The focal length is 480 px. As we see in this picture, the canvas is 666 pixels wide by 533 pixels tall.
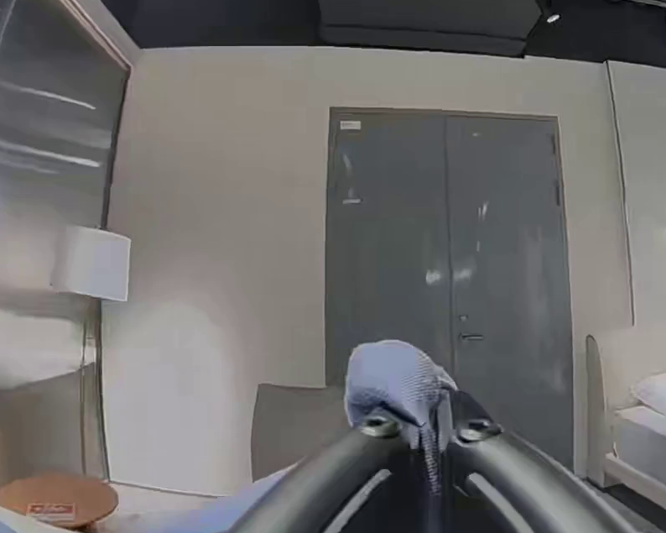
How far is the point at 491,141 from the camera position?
8.984 ft

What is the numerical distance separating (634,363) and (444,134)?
180.0cm

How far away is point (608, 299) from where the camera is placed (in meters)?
2.602

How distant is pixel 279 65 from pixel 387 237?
128.6cm

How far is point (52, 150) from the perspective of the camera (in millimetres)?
2227

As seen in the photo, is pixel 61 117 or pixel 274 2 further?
pixel 274 2

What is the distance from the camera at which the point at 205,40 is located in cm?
292.9

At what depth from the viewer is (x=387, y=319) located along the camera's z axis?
2705mm

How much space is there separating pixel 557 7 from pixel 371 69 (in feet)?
4.104

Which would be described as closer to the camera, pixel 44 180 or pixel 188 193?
pixel 44 180

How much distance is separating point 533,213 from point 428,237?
669mm

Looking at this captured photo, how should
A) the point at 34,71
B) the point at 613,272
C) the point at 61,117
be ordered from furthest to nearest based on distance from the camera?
the point at 613,272 > the point at 61,117 > the point at 34,71

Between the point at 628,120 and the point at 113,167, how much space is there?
3.427 meters

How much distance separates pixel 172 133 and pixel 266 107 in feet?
2.050

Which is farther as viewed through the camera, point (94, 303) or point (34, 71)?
point (94, 303)

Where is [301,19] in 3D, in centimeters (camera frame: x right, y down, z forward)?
(-26.5, -159.6, 287.1)

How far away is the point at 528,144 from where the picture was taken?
2.718 meters

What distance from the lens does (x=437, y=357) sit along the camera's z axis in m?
2.675

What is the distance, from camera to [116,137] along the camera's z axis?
2877mm

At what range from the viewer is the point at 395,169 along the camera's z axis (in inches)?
108.79

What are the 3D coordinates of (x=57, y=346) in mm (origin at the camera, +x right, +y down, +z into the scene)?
(-1463, 455, 2294)

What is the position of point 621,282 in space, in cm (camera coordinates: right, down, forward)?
(177.4, 15.0, 259.8)

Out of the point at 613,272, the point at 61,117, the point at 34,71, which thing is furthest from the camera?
the point at 613,272
